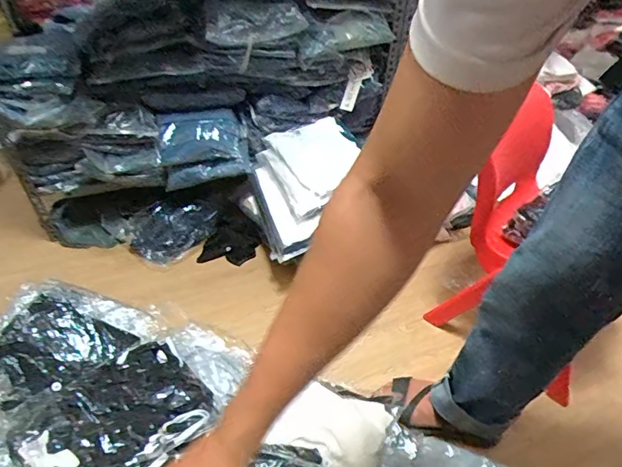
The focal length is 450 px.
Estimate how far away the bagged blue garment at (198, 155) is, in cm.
117.5
